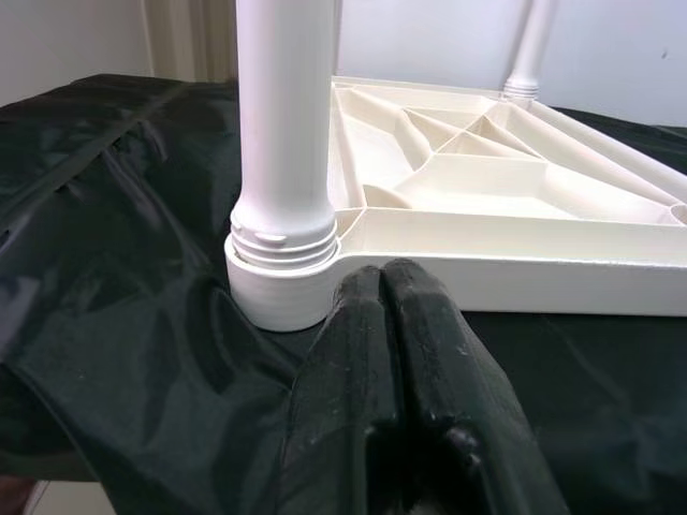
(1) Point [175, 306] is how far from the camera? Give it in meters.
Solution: ~0.197 m
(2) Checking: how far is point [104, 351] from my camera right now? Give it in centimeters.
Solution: ~17.8 cm
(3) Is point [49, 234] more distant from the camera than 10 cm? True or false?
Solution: true
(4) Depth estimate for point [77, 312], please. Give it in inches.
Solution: ~7.8 in
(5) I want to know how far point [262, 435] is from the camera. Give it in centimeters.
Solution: ~14.8 cm
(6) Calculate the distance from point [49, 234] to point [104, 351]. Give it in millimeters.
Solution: ~99 mm
